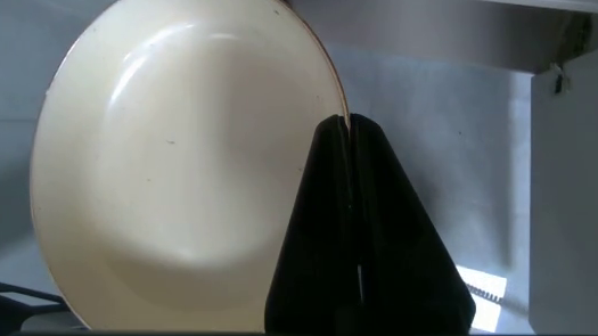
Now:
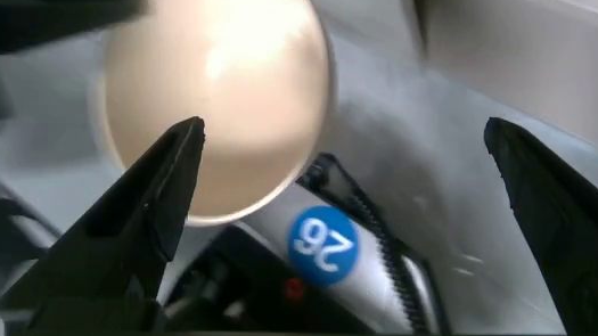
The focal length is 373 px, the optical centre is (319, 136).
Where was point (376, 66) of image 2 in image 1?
hidden
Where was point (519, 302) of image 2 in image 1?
[449, 199]
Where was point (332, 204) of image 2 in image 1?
hidden
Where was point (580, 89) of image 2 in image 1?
[427, 20]
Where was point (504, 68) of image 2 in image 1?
[367, 22]
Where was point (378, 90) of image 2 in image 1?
hidden
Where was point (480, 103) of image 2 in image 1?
[366, 54]
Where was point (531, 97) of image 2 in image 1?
[395, 38]
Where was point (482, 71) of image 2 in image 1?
[351, 30]
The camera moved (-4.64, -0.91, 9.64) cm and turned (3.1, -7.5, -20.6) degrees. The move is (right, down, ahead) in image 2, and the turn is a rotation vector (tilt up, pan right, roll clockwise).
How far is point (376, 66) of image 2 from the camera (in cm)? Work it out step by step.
In image 1: hidden, so can't triangulate
Depth ≈ 74.1 cm
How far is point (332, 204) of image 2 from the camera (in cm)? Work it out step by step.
In image 1: hidden, so can't triangulate
Depth ≈ 49.5 cm
